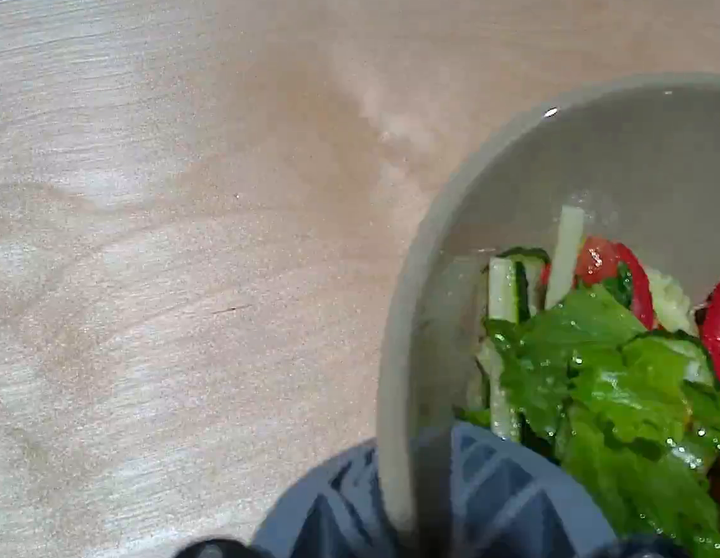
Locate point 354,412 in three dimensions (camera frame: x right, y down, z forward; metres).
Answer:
(-0.003, 0.043, 0.198)

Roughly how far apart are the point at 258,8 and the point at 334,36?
0.049 m

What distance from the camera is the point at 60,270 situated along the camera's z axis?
22.6 centimetres

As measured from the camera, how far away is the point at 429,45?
33.2cm

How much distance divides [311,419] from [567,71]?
24.5 centimetres

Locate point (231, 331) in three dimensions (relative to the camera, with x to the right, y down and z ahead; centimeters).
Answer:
(-4.4, 1.8, 21.4)

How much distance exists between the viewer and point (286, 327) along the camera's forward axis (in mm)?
216

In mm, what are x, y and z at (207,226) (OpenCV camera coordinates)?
(-59, -20, 242)

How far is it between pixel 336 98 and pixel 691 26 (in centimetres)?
26.1

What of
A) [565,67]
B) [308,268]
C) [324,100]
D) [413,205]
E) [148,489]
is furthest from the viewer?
[565,67]

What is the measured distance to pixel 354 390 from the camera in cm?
20.3

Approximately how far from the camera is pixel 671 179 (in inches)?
6.36

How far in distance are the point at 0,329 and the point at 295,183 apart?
12.0cm

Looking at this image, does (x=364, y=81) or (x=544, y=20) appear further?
(x=544, y=20)

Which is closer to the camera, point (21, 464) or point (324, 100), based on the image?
point (21, 464)

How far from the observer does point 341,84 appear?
304mm

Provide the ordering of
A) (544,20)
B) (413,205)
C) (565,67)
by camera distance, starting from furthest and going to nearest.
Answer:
(544,20) → (565,67) → (413,205)

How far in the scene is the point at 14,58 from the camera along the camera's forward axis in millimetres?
302

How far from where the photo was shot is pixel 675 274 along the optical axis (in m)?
0.176

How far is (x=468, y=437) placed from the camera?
107mm

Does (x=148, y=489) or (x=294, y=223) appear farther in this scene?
(x=294, y=223)

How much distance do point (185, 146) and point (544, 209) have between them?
0.172m

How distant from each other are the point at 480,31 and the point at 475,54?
28 millimetres
